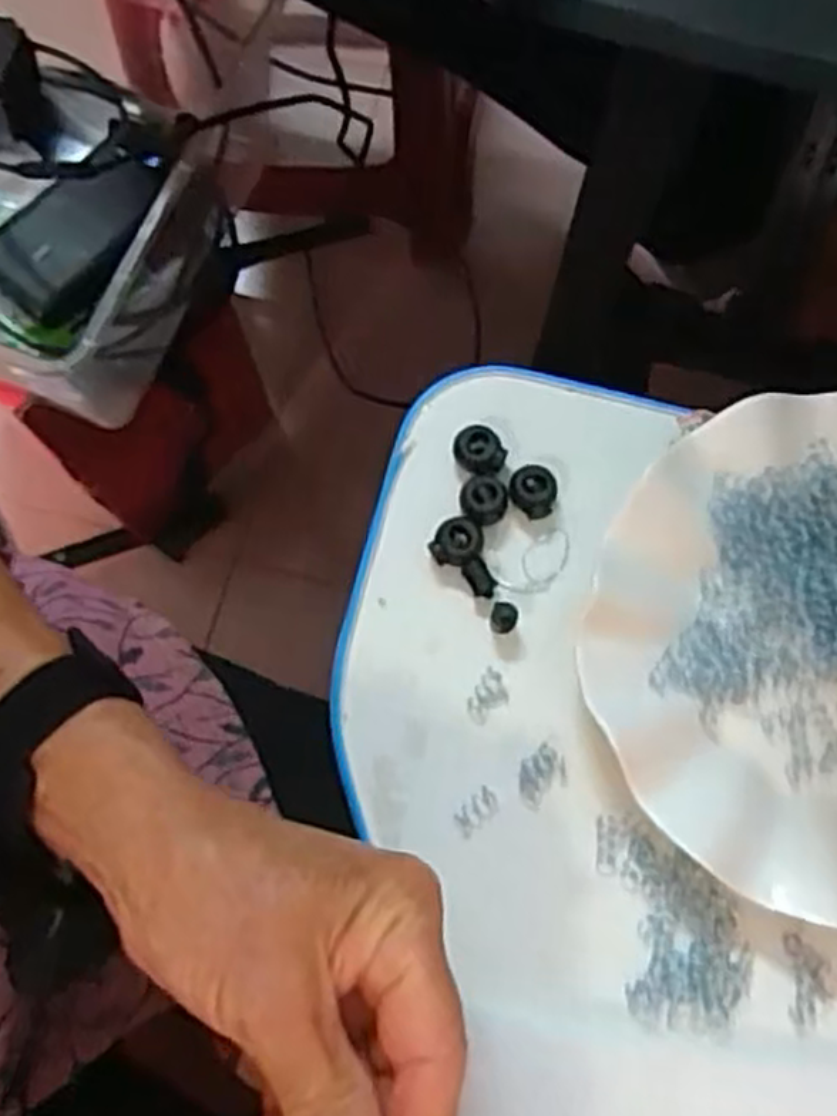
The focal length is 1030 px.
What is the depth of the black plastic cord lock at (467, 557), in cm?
37.4
